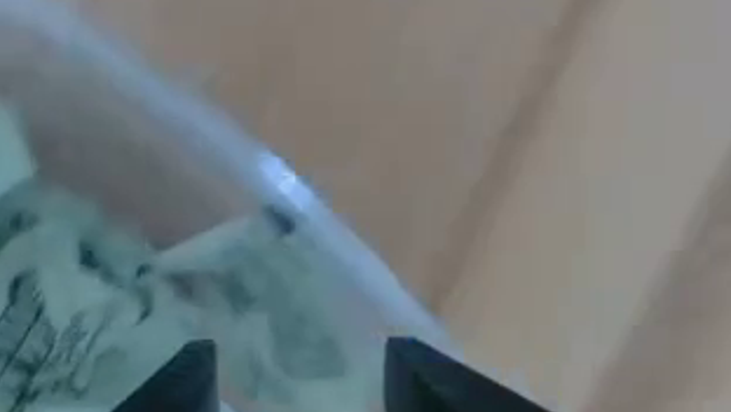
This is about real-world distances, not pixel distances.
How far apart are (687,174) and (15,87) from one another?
5.23 inches

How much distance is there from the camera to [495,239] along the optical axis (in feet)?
0.521

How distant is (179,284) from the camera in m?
0.127

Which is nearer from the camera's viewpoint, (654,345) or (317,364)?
(317,364)

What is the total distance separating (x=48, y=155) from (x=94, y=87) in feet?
0.049

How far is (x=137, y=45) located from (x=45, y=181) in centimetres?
2.9

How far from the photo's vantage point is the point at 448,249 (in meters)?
0.156

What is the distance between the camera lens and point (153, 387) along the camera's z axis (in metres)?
0.085

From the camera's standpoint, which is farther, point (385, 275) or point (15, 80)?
point (385, 275)

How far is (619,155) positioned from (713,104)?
0.021 m

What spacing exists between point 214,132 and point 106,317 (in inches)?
1.54

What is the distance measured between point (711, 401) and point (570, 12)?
0.305ft

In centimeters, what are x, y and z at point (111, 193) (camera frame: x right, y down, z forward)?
(-4.7, -0.2, 13.3)

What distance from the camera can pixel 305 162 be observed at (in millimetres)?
144

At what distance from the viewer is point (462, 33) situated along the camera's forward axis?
0.148 metres

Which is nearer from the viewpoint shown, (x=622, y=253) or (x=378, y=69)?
(x=378, y=69)

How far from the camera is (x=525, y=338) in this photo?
166mm

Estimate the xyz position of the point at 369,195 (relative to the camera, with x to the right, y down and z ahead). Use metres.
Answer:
(0.000, -0.002, 0.149)

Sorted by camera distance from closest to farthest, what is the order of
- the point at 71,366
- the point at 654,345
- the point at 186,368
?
the point at 186,368
the point at 71,366
the point at 654,345

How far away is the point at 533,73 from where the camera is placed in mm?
153

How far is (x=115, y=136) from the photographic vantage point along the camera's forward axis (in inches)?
5.22

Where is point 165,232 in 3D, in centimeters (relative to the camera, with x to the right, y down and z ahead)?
(-3.8, 0.5, 13.8)

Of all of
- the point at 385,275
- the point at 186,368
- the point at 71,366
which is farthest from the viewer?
the point at 385,275
